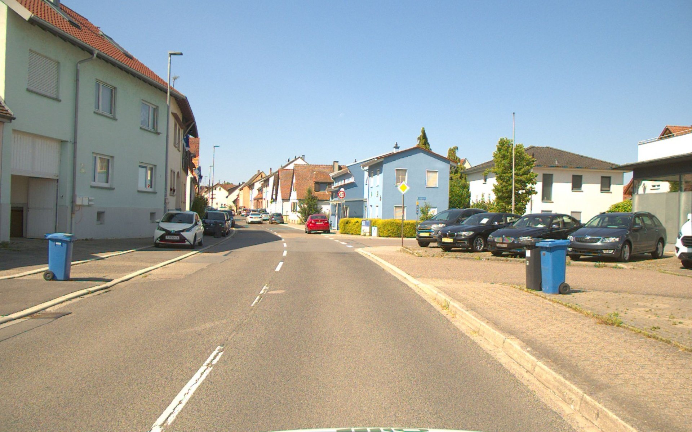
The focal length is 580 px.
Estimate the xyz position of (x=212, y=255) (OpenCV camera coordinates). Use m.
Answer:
(-5.04, 1.49, 21.01)

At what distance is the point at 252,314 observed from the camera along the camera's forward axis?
29.0 ft

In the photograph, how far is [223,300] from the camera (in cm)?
1036

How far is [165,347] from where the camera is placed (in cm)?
663

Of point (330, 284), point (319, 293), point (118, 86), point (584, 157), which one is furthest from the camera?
point (584, 157)

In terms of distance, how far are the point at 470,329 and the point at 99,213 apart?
20.6m

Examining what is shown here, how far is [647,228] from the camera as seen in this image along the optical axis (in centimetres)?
1863

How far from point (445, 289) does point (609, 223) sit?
11345mm

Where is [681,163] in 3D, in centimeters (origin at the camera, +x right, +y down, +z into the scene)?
(1319, -185, 2329)

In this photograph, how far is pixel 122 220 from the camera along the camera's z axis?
25.9 metres

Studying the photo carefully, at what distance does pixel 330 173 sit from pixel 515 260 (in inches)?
1989

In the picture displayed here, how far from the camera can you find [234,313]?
8985 millimetres

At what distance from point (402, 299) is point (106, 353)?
214 inches

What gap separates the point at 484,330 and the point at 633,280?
6.79 m

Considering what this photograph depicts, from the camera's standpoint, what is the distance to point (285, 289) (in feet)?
38.2

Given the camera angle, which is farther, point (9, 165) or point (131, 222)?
point (131, 222)

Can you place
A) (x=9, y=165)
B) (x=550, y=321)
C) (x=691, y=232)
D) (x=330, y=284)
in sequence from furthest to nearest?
(x=9, y=165)
(x=691, y=232)
(x=330, y=284)
(x=550, y=321)

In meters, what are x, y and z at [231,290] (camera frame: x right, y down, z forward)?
(-2.40, 1.49, 11.66)

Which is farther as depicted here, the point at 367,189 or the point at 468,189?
the point at 468,189

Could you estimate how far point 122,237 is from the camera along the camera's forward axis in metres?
26.0

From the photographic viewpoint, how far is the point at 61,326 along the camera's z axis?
8087 millimetres

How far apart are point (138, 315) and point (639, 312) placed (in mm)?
7265
